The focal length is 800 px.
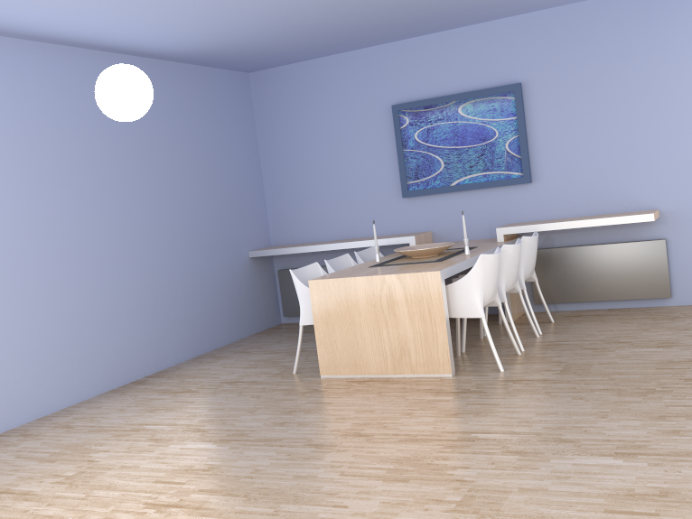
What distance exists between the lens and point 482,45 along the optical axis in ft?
24.1

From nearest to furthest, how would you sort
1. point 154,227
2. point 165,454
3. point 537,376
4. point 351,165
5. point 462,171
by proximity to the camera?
point 165,454 < point 537,376 < point 154,227 < point 462,171 < point 351,165

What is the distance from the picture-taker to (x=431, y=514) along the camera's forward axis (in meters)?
3.19

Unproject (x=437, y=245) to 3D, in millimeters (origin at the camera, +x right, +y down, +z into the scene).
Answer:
(759, -112, 6644)

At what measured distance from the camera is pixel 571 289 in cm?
720

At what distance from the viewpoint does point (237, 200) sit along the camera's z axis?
8068 millimetres

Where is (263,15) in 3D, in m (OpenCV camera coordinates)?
(-0.62, -1.82, 5.96)

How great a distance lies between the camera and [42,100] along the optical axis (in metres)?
5.87

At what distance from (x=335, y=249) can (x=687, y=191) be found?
125 inches

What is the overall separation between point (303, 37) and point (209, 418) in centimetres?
353

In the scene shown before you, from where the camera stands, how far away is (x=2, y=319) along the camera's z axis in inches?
213

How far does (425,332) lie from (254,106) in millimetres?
4008

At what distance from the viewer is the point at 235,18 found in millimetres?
5938

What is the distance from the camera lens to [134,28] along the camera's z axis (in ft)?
19.2

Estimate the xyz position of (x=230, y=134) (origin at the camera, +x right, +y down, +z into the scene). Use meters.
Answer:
(-1.16, -1.26, 8.05)

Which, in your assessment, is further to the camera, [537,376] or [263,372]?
[263,372]

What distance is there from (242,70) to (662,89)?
4.06 meters

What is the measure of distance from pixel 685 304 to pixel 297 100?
4.18 metres

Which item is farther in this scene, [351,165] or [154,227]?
[351,165]

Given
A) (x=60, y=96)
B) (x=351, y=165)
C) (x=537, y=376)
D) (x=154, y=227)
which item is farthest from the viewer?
(x=351, y=165)

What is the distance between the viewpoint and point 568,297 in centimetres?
722

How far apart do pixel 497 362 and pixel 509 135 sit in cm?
267

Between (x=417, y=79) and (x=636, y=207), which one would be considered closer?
(x=636, y=207)
